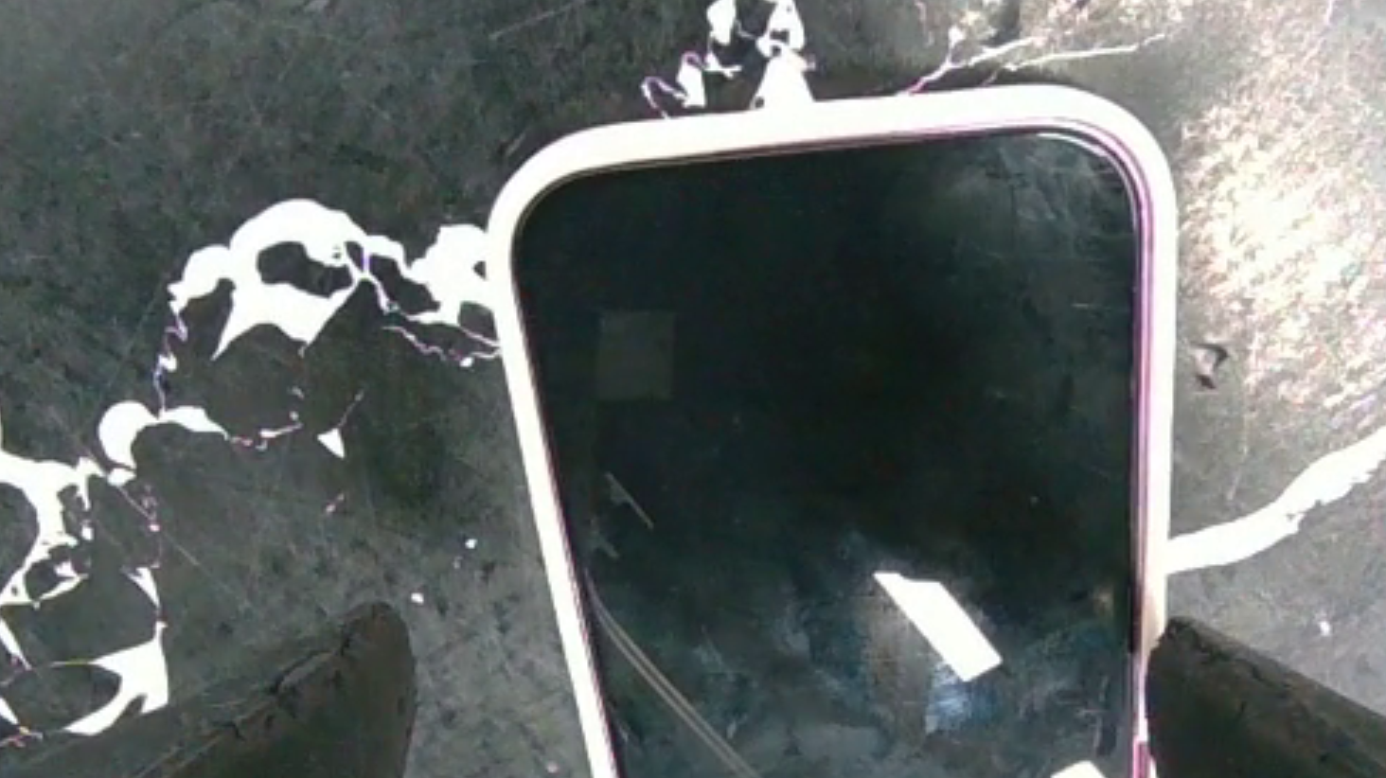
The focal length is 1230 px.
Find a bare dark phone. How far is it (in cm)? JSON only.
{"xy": [836, 308], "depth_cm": 13.9}
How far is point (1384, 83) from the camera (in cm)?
13.4
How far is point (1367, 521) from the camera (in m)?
0.16
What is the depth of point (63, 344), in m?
0.16
